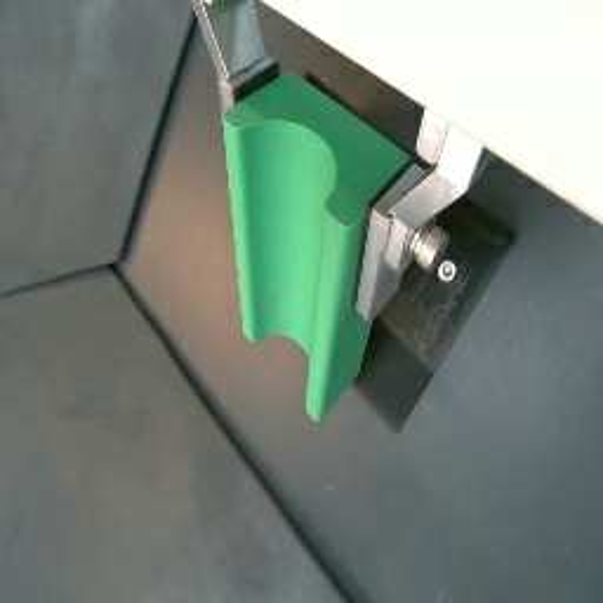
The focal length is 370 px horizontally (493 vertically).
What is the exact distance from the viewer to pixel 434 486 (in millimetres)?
249

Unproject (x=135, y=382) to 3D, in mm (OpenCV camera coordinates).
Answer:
(-151, 58, 347)

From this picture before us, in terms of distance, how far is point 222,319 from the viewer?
332 mm

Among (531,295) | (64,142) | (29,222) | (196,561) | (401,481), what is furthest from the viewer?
(29,222)

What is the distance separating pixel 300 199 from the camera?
0.142m

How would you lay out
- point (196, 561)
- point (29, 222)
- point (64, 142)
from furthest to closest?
point (29, 222), point (64, 142), point (196, 561)

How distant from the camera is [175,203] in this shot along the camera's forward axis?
350 millimetres

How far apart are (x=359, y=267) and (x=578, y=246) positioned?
160 mm

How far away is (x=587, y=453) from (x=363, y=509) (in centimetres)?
14.4

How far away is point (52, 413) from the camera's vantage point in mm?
337

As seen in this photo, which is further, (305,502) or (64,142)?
(64,142)

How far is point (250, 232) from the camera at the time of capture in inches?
5.90

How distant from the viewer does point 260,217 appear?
0.148 metres

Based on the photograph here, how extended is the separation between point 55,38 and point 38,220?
13.0cm

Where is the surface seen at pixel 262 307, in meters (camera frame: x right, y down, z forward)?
(-0.015, 0.002, 0.175)

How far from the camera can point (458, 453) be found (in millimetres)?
241

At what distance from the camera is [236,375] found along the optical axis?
329 mm

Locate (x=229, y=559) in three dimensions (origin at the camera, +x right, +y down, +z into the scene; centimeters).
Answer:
(-5.2, 15.4, 28.9)

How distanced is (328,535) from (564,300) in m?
0.208

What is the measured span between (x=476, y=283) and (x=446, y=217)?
3.5cm

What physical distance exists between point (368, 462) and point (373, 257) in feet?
0.627

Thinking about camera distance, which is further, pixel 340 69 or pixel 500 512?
pixel 340 69

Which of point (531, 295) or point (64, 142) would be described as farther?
point (64, 142)
